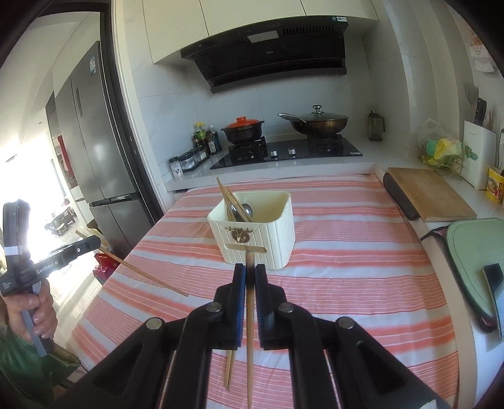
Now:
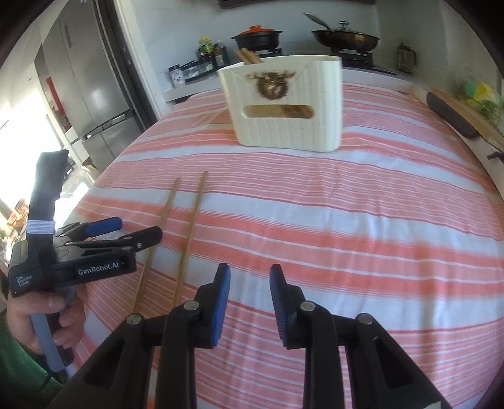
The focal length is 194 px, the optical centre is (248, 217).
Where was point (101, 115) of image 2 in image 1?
[109, 190]
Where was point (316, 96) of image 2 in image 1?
[267, 242]
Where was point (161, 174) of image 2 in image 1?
[174, 278]
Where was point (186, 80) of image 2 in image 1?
[183, 171]
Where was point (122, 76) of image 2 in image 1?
[129, 162]
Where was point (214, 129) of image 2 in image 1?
[208, 243]
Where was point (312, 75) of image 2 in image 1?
[263, 231]
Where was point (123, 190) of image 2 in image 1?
[147, 284]
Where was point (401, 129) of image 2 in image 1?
[343, 233]
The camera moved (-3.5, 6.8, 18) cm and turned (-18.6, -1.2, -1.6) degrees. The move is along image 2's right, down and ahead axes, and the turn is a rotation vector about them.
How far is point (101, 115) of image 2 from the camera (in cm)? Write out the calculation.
In image 1: (109, 190)
Lens distortion: too large to triangulate
Estimated depth ≈ 77.9 cm
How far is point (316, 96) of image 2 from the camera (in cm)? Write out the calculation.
In image 1: (267, 242)
Lens distortion: too large to triangulate
Estimated depth ≈ 17.9 cm
